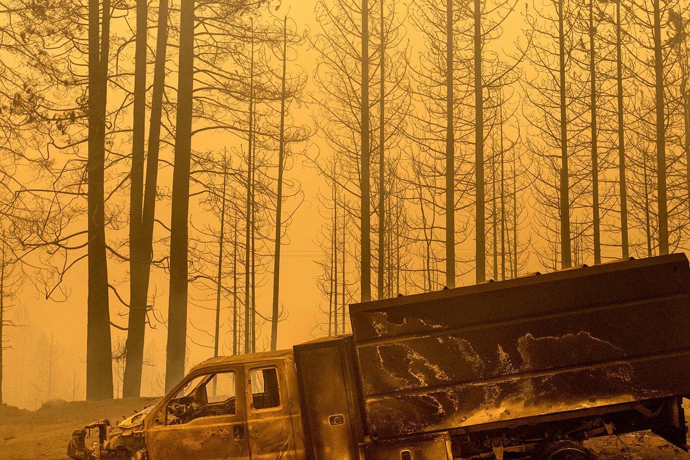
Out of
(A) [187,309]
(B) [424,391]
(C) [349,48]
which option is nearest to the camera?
(B) [424,391]

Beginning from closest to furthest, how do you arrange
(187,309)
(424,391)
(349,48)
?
1. (424,391)
2. (187,309)
3. (349,48)

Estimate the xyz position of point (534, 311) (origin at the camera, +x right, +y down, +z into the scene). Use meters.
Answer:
(2.08, 0.89, 7.35)

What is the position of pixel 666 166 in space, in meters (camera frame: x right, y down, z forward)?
(10.83, -2.13, 22.72)

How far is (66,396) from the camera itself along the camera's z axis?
243 ft

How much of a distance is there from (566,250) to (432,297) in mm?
16104

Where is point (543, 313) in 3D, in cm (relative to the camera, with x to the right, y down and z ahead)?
(218, 91, 734)

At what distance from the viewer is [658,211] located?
22713mm

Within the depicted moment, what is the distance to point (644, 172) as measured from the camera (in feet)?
85.3

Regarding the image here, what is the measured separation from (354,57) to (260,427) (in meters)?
15.6

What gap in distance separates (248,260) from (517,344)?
66.9ft

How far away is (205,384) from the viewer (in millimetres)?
7960

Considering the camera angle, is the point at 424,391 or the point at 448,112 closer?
the point at 424,391

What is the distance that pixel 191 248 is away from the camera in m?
22.3

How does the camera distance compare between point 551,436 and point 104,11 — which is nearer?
point 551,436

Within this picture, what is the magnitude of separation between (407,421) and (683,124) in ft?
88.7

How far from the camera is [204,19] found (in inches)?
719

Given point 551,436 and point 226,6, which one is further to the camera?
point 226,6

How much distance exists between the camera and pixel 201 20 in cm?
1832

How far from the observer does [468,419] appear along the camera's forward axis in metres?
7.26

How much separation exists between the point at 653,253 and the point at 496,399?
22599 mm

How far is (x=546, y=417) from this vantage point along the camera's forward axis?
7.20m

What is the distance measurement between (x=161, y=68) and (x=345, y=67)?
5729 millimetres
